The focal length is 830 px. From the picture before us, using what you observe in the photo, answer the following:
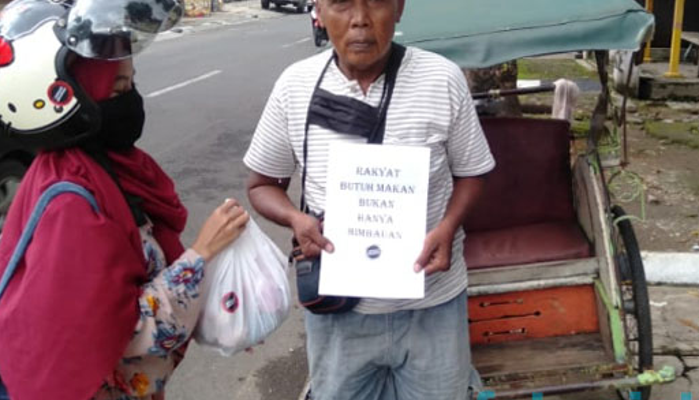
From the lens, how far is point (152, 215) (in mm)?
2089

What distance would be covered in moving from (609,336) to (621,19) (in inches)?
50.3

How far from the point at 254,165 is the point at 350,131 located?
350 millimetres

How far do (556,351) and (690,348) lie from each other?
1.04 metres

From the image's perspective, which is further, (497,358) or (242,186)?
(242,186)

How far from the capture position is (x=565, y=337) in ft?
11.7

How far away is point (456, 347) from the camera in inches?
92.5

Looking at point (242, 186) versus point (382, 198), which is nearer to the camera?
point (382, 198)

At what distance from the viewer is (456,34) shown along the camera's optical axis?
139 inches

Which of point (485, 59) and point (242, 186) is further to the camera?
point (242, 186)

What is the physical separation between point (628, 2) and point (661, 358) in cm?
171

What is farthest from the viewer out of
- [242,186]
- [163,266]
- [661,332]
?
[242,186]

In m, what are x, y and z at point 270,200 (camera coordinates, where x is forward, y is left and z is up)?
(2.38, 0.22, 0.00)

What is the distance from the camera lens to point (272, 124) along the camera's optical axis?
2.35 meters

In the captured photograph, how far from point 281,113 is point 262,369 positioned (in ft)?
7.40

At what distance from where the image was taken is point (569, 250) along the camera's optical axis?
141 inches

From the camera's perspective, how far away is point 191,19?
33656mm

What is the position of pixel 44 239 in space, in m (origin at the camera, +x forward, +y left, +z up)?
(1.69, 0.62, -0.08)

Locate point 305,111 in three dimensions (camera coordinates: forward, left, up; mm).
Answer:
(2270, 121, 241)

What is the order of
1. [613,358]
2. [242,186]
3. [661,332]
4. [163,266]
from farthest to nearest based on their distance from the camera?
[242,186], [661,332], [613,358], [163,266]

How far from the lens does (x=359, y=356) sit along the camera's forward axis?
92.3 inches

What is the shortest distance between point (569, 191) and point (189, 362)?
2117 millimetres

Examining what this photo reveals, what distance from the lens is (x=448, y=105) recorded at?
7.23 ft
